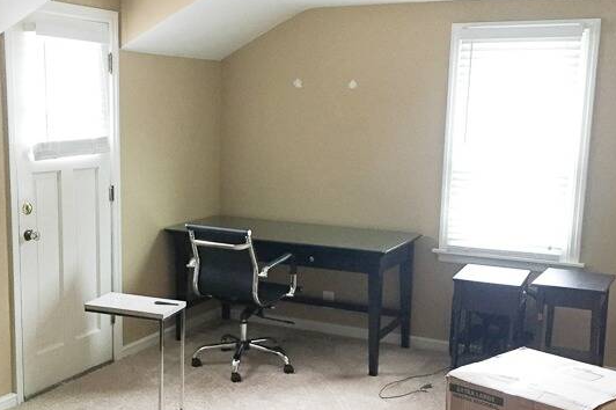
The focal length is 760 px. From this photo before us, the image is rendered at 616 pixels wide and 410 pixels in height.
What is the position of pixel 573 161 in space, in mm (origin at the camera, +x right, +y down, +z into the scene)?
(1556, -252, 4599)

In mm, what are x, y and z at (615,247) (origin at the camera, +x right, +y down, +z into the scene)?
(1776, 248, 4527)

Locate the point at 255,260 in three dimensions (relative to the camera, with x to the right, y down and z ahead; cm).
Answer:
(-30, 31, 435)

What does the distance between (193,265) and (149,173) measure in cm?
75

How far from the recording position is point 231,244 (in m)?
4.31

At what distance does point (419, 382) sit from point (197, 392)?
129 centimetres

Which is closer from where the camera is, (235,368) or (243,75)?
(235,368)

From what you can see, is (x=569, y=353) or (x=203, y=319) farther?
(x=203, y=319)

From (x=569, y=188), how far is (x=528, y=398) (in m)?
2.18

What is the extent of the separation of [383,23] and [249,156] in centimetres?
133

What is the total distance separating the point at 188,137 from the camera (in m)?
5.21

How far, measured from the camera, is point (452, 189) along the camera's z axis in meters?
4.91

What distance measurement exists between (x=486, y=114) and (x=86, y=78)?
240cm

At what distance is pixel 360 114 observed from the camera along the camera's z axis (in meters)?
5.11

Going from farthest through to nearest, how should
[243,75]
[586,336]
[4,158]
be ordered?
[243,75], [586,336], [4,158]

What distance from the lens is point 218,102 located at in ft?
18.1

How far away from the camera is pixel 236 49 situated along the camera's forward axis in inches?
212

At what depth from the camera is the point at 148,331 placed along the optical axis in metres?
4.94

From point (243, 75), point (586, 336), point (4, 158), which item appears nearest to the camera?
point (4, 158)

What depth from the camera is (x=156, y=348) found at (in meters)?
4.94

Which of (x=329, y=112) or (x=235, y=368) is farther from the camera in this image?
(x=329, y=112)

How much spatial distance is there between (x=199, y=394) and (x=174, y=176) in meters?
1.60

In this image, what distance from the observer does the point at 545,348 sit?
4.23 metres
